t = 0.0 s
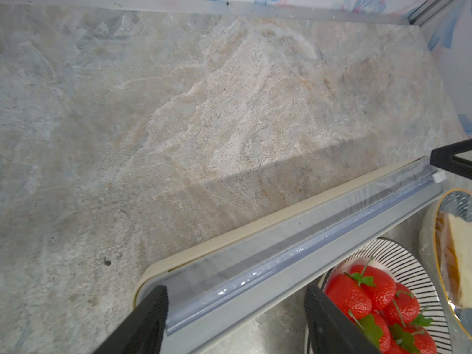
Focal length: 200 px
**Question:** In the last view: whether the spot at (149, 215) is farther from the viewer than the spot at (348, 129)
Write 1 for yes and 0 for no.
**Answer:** 0

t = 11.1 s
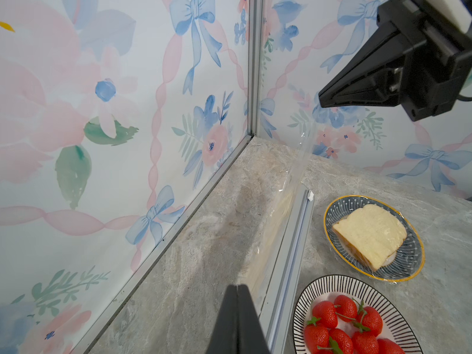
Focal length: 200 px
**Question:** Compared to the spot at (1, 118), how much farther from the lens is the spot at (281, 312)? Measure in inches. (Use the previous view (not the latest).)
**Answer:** 1.8 inches

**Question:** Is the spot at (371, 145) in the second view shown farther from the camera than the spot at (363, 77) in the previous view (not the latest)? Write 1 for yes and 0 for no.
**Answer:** 1

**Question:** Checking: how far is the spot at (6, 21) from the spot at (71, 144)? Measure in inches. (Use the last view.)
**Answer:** 5.0 inches

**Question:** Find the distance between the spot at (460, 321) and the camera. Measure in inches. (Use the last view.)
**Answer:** 14.4 inches

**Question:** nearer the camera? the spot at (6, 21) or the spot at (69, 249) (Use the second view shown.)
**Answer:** the spot at (6, 21)

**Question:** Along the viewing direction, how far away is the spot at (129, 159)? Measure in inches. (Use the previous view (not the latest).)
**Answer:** 7.1 inches

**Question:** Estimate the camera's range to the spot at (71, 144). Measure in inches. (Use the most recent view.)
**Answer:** 10.9 inches

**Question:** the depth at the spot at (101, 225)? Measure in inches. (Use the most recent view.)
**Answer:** 13.9 inches

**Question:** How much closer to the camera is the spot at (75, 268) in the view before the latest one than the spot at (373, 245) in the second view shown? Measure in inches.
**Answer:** 10.8 inches

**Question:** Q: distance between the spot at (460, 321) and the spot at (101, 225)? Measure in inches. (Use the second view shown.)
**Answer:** 27.0 inches

